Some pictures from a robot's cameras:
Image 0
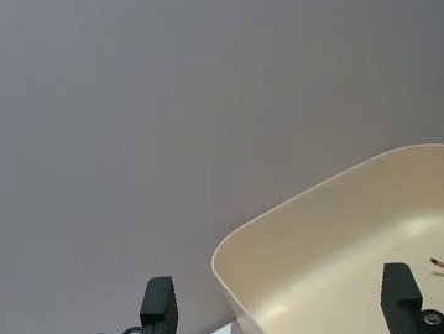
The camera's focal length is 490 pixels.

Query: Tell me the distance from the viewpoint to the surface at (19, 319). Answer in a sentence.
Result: Its depth is about 0.342 m.
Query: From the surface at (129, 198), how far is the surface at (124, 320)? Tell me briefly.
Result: Roughly 0.100 m in a straight line.
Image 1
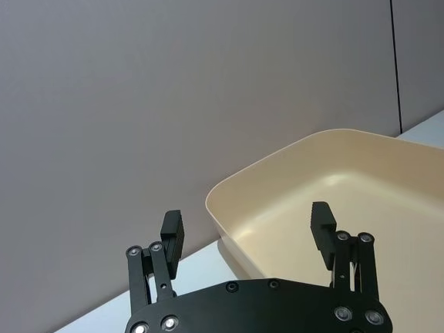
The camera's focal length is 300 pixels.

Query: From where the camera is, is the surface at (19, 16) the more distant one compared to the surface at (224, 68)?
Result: No
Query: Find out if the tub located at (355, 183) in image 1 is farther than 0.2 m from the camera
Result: Yes
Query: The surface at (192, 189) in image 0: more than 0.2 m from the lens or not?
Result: Yes
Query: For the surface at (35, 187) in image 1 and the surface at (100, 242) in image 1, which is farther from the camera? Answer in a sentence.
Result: The surface at (100, 242) in image 1 is further away.
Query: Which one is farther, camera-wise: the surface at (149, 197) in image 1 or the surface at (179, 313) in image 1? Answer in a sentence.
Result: The surface at (149, 197) in image 1 is further away.
